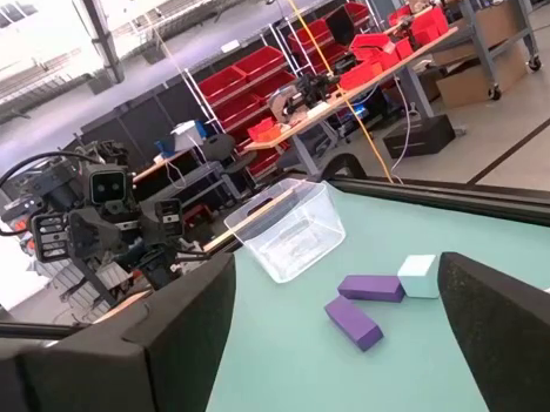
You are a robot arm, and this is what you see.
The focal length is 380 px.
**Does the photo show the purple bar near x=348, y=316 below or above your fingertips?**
Below

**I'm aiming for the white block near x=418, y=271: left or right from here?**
Right

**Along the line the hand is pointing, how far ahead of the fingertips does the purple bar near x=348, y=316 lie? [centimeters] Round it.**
21 centimeters

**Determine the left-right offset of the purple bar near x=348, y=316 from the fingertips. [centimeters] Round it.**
4 centimeters right

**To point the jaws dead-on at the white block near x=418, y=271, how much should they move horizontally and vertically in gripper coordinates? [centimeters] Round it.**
10 centimeters right; 12 centimeters down

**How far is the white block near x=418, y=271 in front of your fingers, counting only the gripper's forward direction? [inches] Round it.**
8 inches

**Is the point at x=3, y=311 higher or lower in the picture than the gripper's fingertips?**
Lower

